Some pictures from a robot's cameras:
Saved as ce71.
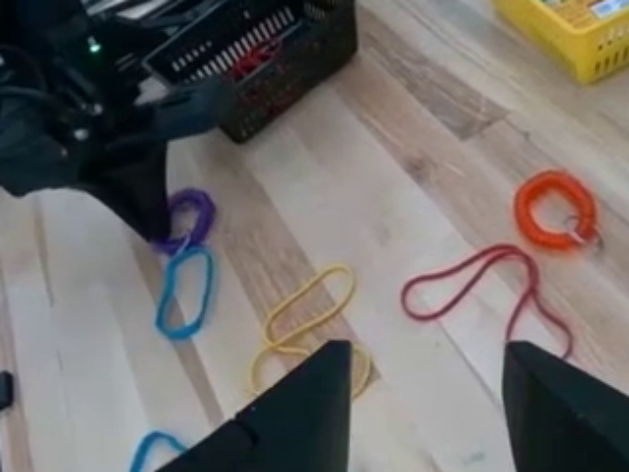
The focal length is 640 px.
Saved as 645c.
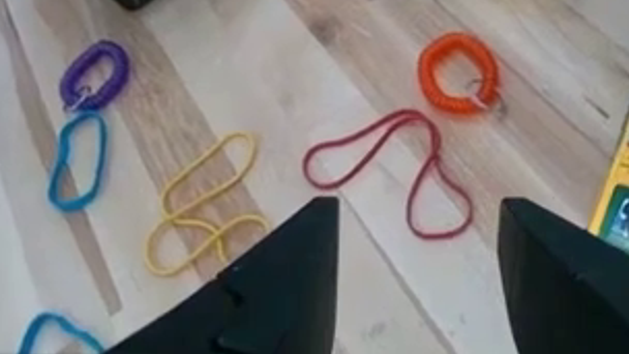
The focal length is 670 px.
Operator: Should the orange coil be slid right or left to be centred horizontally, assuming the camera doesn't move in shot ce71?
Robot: left
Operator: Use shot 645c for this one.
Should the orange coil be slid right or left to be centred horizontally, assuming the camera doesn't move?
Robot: left
